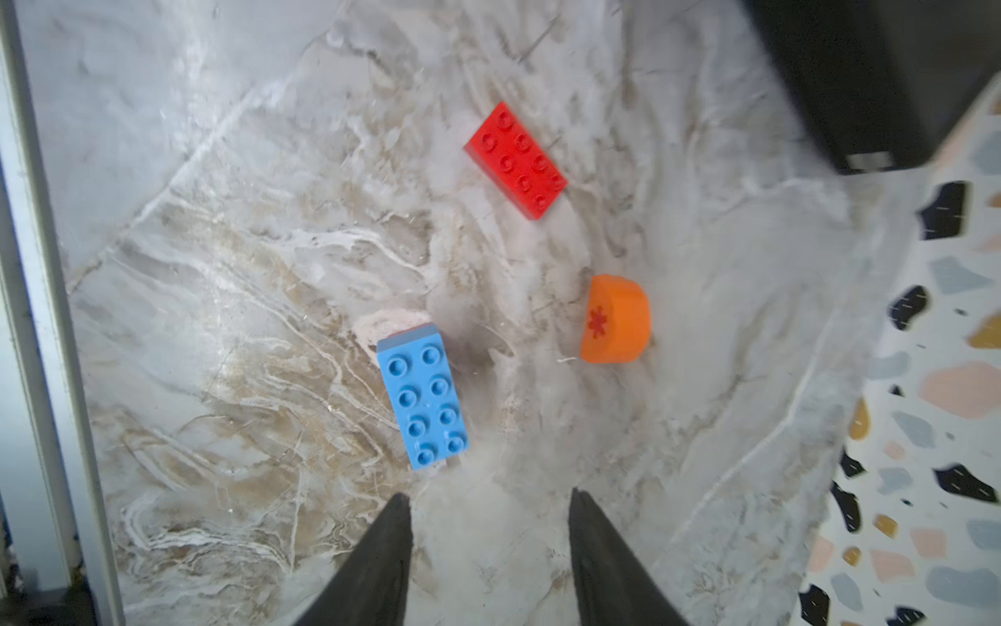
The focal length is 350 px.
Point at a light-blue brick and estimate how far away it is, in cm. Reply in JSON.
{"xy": [412, 353], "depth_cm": 17.2}
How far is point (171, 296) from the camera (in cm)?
20.2
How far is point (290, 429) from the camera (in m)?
0.238
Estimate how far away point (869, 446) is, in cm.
44.1
